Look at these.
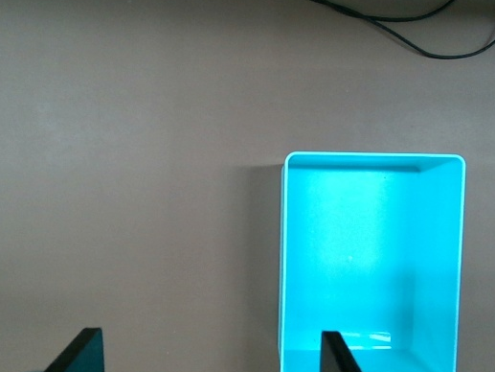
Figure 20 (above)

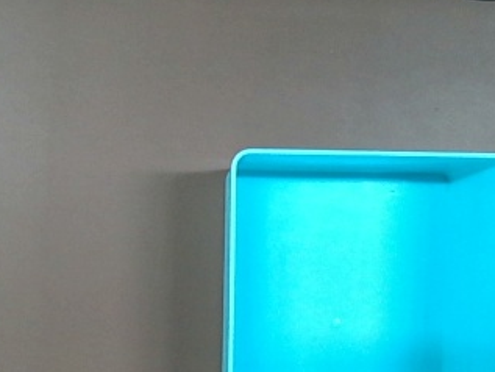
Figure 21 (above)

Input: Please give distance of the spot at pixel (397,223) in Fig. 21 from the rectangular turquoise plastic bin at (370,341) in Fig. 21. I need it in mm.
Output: 120 mm
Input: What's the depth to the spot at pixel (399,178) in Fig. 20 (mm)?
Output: 595 mm
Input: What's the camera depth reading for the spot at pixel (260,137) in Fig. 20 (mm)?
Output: 586 mm
